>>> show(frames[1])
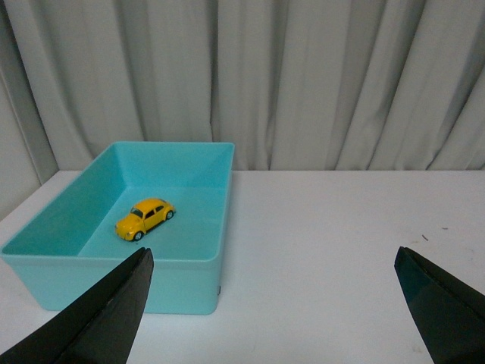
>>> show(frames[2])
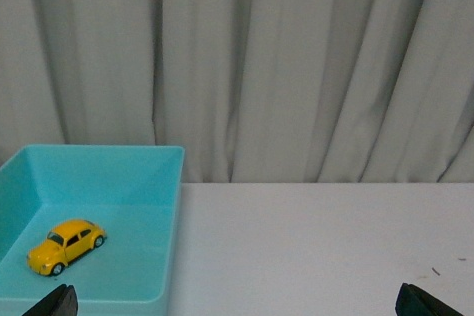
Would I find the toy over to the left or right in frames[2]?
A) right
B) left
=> B
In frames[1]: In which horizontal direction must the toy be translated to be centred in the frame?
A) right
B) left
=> A
